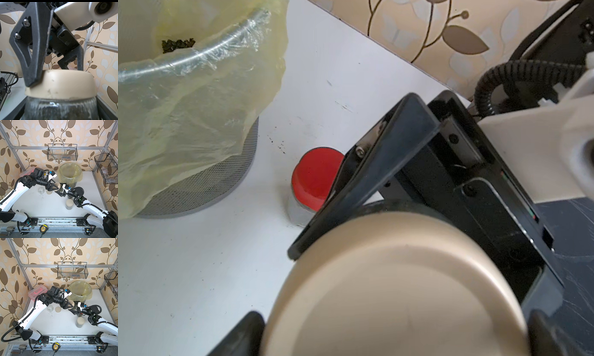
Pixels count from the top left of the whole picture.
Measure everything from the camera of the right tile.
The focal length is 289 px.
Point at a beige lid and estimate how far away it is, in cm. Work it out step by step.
Location: (396, 321)
Edge pixels: (269, 316), (523, 316)
Size in pixels = 523 - 269 = 254 px
True size ~ 7.2 cm
Depth = focal length * true size / size in pixels = 289 * 7.2 / 254 = 8.2 cm
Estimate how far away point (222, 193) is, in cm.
38.9
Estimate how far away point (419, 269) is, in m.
0.081
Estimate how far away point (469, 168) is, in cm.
16.5
